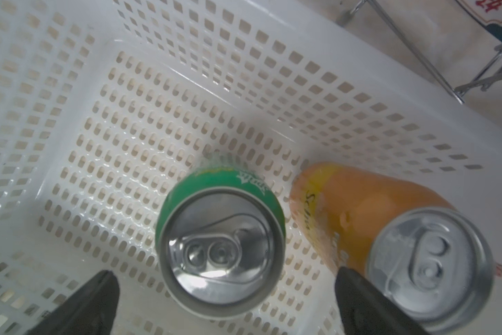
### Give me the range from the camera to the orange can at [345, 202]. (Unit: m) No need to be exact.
0.13 meters

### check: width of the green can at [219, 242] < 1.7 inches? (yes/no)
No

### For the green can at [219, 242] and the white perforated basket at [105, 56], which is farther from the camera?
The white perforated basket

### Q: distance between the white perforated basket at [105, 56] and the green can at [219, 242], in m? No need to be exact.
0.18 meters

